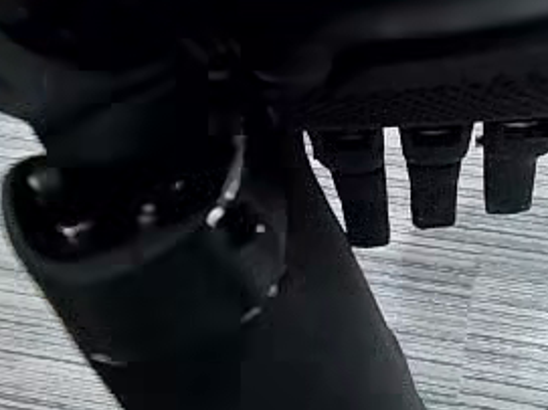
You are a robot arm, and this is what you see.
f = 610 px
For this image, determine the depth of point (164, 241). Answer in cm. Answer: about 6.8 centimetres
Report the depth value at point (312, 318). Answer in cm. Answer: about 8.3 centimetres
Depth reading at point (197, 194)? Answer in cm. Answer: about 7.0 centimetres
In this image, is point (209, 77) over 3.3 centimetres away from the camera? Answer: yes
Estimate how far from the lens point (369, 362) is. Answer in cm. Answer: about 9.4 centimetres
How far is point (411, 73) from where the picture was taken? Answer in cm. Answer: about 6.2 centimetres
